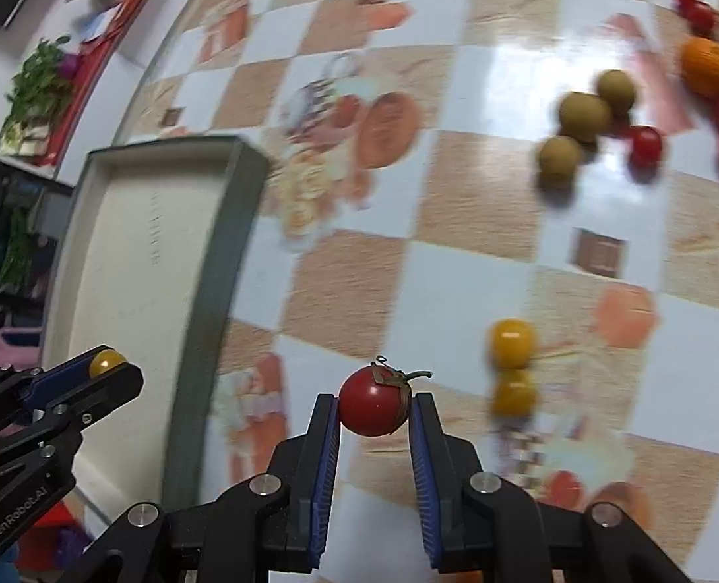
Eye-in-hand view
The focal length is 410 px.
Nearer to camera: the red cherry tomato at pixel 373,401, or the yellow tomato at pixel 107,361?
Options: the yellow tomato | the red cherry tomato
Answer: the red cherry tomato
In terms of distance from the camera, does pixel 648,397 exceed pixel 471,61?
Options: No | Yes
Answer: No
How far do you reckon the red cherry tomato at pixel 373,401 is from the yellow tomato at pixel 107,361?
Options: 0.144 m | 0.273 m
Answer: 0.144 m
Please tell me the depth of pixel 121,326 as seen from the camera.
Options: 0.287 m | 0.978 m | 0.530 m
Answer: 0.287 m
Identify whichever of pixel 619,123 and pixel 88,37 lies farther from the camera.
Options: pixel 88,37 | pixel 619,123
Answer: pixel 88,37
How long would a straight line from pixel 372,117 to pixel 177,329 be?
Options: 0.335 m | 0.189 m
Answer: 0.189 m
